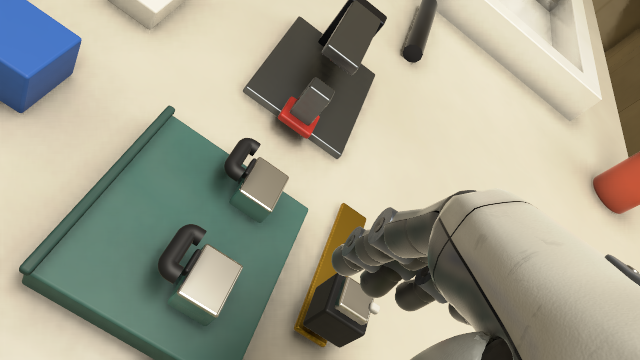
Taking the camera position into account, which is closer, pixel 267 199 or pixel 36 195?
pixel 36 195

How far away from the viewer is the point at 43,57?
29.1 centimetres

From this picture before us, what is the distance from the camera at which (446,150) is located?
53.8 centimetres

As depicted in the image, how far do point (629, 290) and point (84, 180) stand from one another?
0.293m

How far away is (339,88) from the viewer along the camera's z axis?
1.571ft

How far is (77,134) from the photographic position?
0.316 meters

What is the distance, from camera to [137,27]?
39.2 centimetres

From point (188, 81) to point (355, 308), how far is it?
0.219 m

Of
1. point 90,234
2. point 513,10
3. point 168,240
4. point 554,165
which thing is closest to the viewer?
point 90,234

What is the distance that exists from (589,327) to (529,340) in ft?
0.034

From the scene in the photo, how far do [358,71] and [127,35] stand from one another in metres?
0.227

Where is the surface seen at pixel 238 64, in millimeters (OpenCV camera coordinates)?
(-70, -100, 432)

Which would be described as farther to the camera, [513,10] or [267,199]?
[513,10]

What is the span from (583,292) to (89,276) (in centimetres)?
23.9

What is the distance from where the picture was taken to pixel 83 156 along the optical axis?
0.311 metres

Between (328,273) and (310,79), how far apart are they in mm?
191

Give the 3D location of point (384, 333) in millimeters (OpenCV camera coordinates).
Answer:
(47, 112, 364)

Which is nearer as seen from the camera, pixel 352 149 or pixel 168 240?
pixel 168 240

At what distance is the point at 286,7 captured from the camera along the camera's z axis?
1.698ft

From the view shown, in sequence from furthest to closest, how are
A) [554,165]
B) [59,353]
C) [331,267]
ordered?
[554,165]
[331,267]
[59,353]

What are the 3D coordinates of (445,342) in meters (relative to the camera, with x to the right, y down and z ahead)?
(0.025, 0.033, 0.101)

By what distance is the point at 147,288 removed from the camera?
27.1 centimetres

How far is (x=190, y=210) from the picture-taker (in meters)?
0.310
